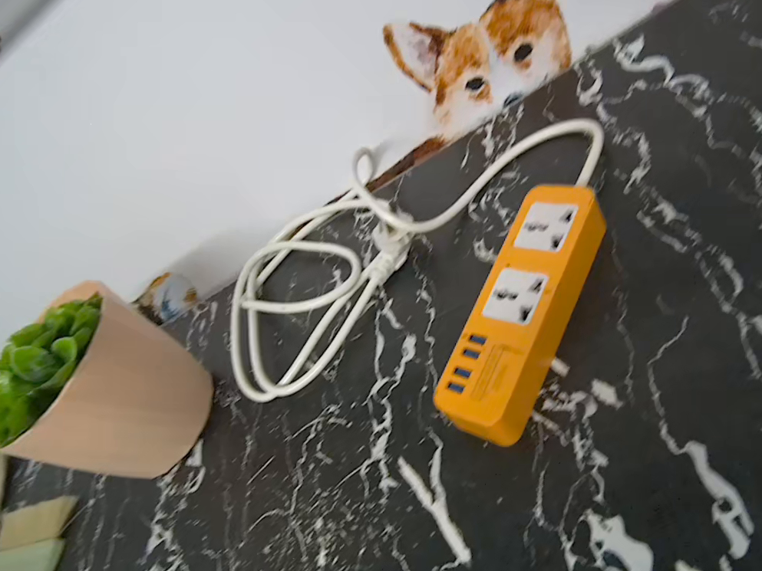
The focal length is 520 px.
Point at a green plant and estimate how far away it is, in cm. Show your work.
Pixel: (40, 363)
Edges: (7, 343), (65, 383)
Apparent size = sqrt((65 - 7)**2 + (383 - 343)**2) = 70 px
Real size ~ 4.5 cm
Depth = focal length * real size / apparent size = 520 * 4.5 / 70 = 33.4 cm
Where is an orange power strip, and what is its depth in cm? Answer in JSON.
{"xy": [522, 314], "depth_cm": 31.0}
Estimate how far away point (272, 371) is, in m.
0.451
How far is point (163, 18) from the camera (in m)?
0.402
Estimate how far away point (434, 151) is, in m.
0.512
